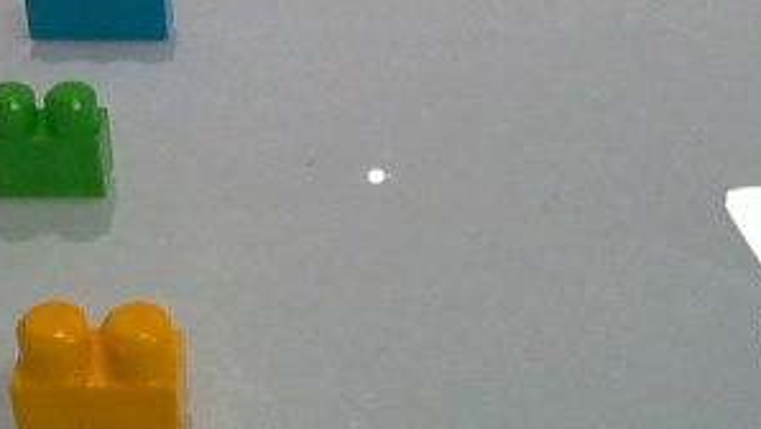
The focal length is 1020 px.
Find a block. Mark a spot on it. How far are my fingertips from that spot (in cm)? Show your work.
Where the fingertips would meet: pixel (325, 291), depth ≈ 10.2 cm
Block: pixel (93, 391), depth ≈ 38.6 cm
Ahead = object depth − fingertip depth = 38.6 − 10.2 = 28.4 cm
Right of the fingertips ≈ -6.3 cm
Down from the fingertips ≈ 9.8 cm
Distance = √(ahead² + right² + down²) = √(28.4² + (-6.3)² + 9.8²) = 30.7 cm
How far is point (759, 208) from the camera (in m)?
0.524
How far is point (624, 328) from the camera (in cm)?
45.6
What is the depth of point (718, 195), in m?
0.536
